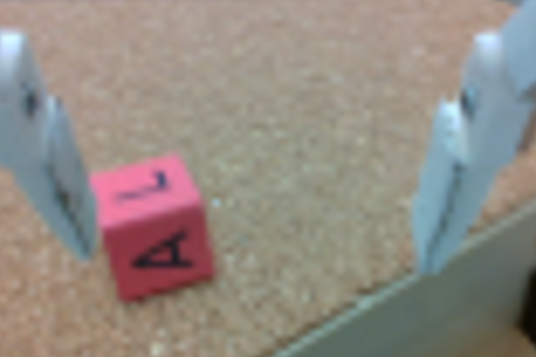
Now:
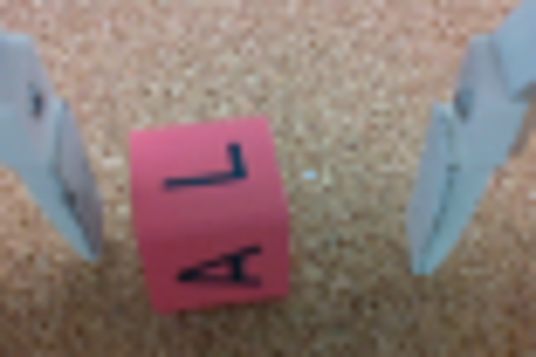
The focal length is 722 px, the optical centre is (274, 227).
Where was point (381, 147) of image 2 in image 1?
[266, 179]
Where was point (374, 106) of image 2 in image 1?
[257, 157]
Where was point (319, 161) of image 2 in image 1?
[223, 194]
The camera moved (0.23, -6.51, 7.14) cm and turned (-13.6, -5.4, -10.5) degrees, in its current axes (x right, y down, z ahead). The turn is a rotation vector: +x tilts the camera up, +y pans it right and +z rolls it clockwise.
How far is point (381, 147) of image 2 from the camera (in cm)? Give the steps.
In image 1: (266, 179)
Lens distortion: small
Corrected for the turn = (266, 179) rotated by (13.6, 5.4, 10.5) degrees = (361, 7)
Parallax in y = 7 - 147 = -140 px
Pixels from centre = 7 - 227 = -220 px
Depth = (focal length · move down - pixels from centre · move ahead) / parallax = (722 · (-6.51) - (-220) · 7.14) / (-140) = (-4700.22 - (-1570.8)) / (-140) = -3129.42 / (-140) = 22.4 cm
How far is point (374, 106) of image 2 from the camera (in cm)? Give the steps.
In image 1: (257, 157)
Lens distortion: small
Corrected for the turn = (257, 157) rotated by (13.6, 5.4, 10.5) degrees = (356, -19)
Parallax in y = -19 - 106 = -125 px
Pixels from centre = -19 - 227 = -246 px
Depth = (focal length · move down - pixels from centre · move ahead) / parallax = (722 · (-6.51) - (-246) · 7.14) / (-125) = (-4700.22 - (-1756.44)) / (-125) = -2943.78 / (-125) = 23.6 cm
